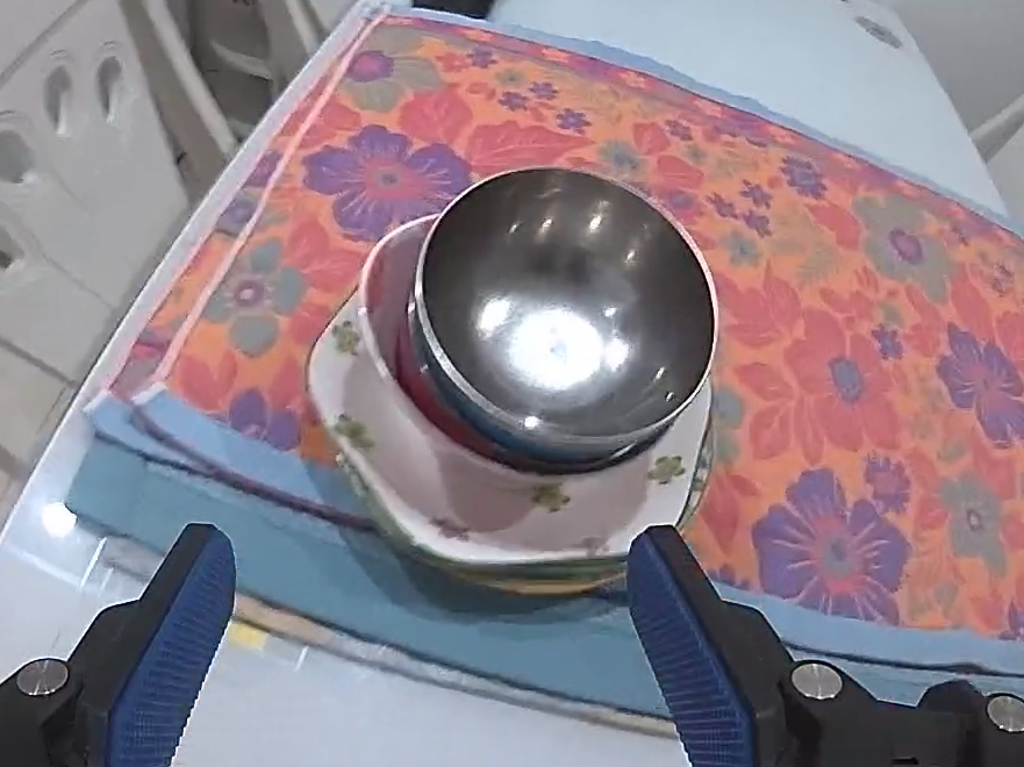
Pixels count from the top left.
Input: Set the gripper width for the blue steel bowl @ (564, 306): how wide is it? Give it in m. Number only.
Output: 0.117
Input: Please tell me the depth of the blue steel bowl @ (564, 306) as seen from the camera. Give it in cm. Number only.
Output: 28.9
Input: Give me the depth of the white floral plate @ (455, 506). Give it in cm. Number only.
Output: 30.7
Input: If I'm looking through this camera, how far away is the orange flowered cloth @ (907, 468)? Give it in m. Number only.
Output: 0.384
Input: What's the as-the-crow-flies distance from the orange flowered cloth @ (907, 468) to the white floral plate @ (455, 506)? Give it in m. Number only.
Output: 0.309
